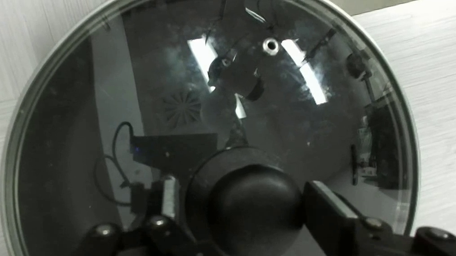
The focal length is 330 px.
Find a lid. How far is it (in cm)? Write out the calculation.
Location: (260, 73)
Edge pixels: (4, 162), (401, 91)
Apparent size = √((401 − 4)² + (162 − 91)²) = 403 px
True size ≈ 23.2 cm
Depth = focal length × true size ÷ apparent size = 330 × 23.2 ÷ 403 = 19.0 cm
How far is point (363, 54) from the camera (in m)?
0.192
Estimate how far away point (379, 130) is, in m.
0.202
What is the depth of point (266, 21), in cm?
18.0
